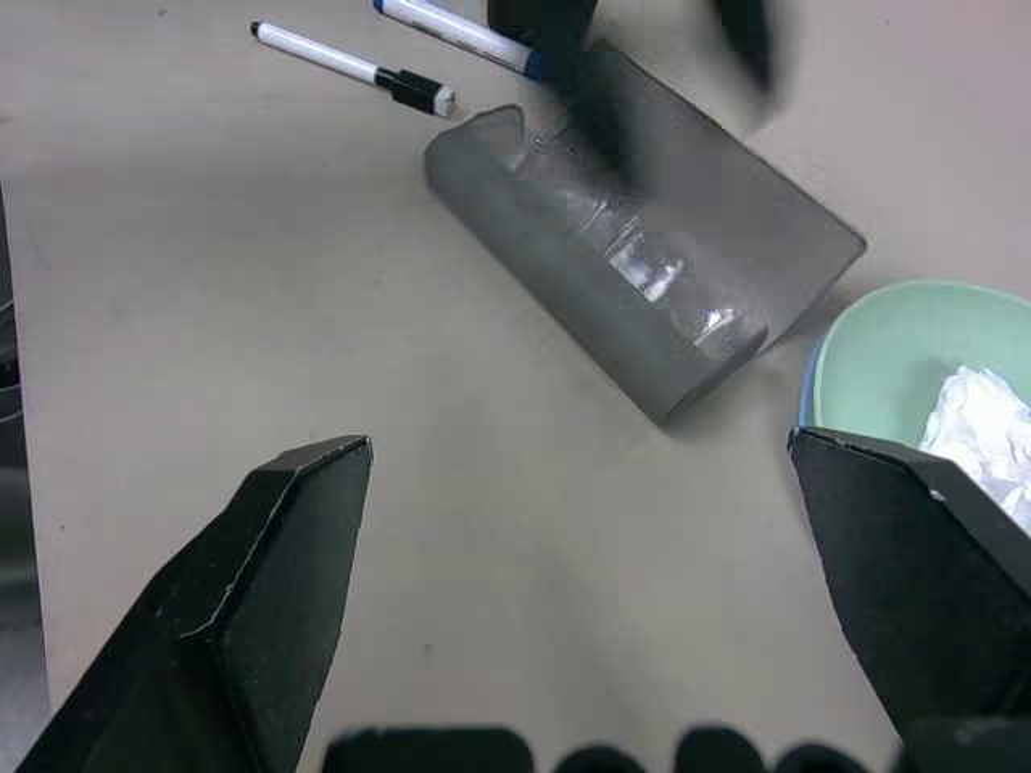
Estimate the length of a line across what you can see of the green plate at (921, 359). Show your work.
Real size ≈ 6.6 cm
Endpoints: (921, 281), (921, 438)
Apparent size = 438 − 281 = 157 px
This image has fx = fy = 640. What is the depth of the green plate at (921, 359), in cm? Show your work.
Distance from the camera = focal length × real size ÷ apparent size = 640 × 6.6 ÷ 157 = 26.9 cm
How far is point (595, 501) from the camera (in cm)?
21.2
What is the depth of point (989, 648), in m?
0.062
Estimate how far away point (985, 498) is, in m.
0.069
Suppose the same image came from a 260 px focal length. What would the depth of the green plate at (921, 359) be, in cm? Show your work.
Distance from the camera = focal length × real size ÷ apparent size = 260 × 6.6 ÷ 157 = 10.9 cm
